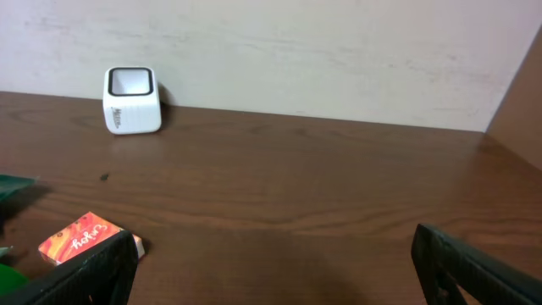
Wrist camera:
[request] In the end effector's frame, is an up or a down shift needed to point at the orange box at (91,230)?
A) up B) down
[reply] B
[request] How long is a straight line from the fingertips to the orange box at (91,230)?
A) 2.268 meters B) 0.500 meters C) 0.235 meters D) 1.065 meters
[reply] C
